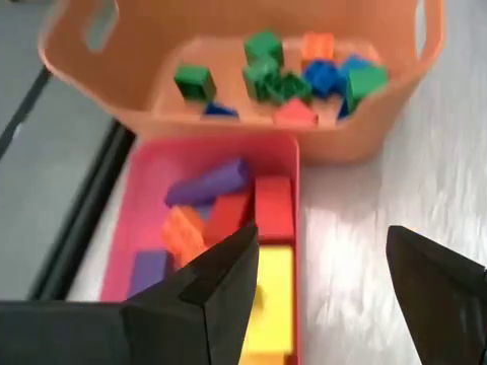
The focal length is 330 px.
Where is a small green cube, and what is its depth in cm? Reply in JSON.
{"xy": [264, 46], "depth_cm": 32.4}
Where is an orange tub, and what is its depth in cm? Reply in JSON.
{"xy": [166, 31], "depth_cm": 34.8}
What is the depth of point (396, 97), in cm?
20.7
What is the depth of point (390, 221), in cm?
27.3
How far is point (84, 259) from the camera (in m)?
0.283
